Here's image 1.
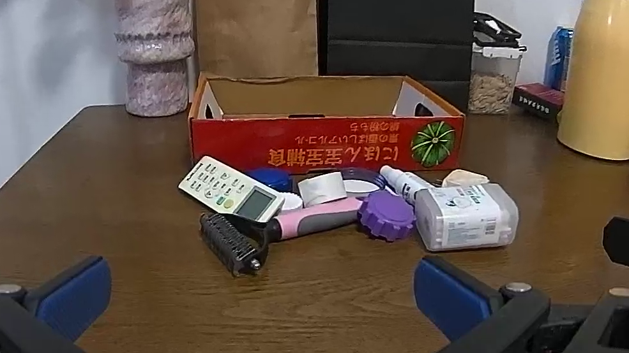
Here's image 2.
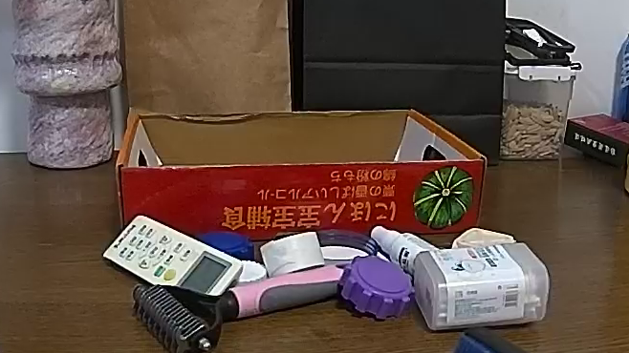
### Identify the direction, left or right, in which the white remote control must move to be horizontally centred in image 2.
Right

